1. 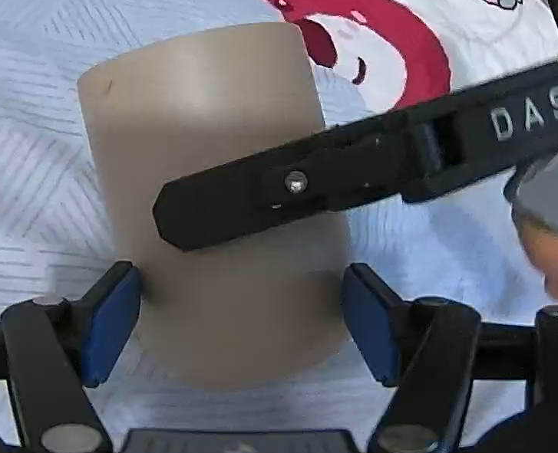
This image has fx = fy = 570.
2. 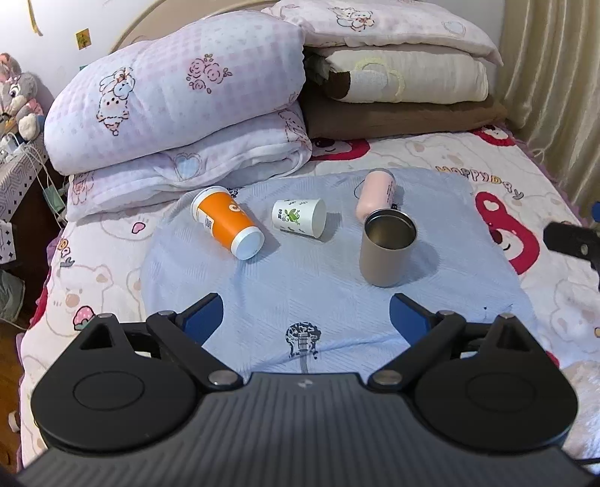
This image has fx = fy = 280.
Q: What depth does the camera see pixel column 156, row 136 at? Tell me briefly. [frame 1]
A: Close to 5.2 in.
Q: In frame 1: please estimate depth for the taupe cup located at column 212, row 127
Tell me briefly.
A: Estimated at 5.2 in.
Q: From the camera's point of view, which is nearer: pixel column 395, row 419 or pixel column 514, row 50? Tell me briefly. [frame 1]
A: Looks like pixel column 395, row 419.
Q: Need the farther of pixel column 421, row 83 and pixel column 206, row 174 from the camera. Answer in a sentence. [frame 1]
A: Pixel column 421, row 83 is farther.
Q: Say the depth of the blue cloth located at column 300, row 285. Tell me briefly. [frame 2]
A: Somewhere near 17.3 in.
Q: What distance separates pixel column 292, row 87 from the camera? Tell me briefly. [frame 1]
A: Around 5.5 in.
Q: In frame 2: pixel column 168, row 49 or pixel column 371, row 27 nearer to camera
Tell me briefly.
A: Pixel column 168, row 49.
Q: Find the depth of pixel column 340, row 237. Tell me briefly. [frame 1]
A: 6.2 in from the camera.
